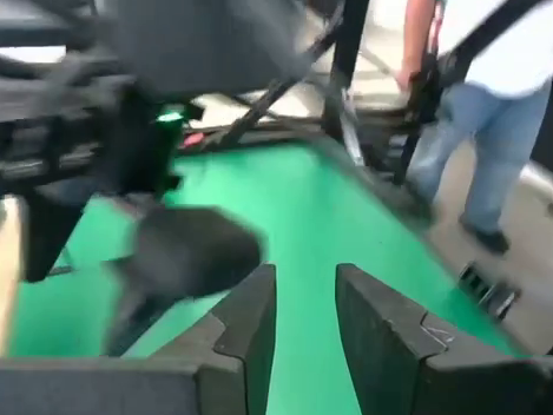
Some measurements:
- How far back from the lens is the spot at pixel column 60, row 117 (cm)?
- ~14.6 cm
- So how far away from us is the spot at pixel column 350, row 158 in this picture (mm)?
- ~763 mm
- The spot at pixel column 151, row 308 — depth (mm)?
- ~183 mm
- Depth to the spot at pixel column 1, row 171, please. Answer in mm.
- ~139 mm
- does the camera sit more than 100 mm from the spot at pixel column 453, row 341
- no
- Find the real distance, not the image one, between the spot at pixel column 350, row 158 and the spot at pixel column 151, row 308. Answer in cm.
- ~63.3 cm
